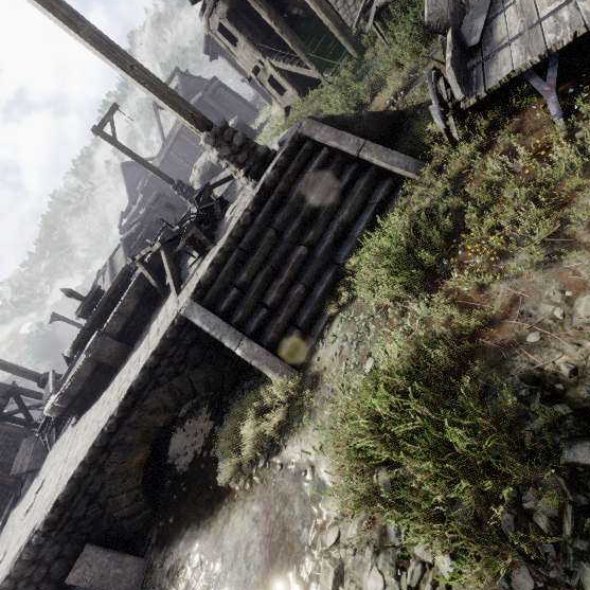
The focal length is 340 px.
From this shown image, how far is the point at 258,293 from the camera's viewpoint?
547 centimetres

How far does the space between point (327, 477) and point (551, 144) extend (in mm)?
4181

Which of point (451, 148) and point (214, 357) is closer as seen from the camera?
point (451, 148)

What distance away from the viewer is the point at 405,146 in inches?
232

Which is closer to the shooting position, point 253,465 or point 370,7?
point 253,465

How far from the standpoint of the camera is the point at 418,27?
296 inches

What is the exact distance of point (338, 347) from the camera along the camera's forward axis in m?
4.54

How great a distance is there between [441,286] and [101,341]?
24.5ft

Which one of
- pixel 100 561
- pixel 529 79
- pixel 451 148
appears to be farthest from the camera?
pixel 100 561

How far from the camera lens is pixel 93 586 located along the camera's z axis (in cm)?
536

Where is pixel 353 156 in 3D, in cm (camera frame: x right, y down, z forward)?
(96, -229, 545)

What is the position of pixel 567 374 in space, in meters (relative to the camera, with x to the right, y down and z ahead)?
(1.88, 0.54, 2.31)

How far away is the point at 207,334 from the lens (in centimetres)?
590

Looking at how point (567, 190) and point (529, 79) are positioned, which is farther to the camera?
point (529, 79)

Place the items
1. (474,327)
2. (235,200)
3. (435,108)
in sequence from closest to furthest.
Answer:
(474,327), (435,108), (235,200)

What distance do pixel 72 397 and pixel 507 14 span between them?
10.9 m

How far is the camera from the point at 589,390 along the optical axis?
7.25 feet

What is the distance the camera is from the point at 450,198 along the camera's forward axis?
160 inches

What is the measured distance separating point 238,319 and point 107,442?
2.90m

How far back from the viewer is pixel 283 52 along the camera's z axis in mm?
13408

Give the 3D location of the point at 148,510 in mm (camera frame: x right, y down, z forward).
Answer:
(-2507, 3682, 6080)

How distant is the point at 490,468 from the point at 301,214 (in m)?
4.24

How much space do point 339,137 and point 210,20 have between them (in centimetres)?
1371
